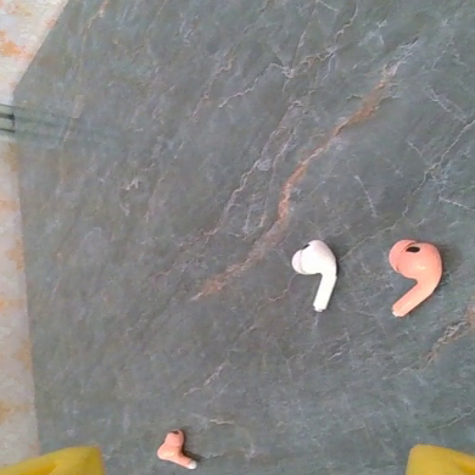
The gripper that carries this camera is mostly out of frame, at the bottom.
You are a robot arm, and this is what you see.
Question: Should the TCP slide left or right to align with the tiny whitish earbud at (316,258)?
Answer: Right, I think.

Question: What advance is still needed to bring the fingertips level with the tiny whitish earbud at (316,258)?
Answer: Approximately 13.3 cm.

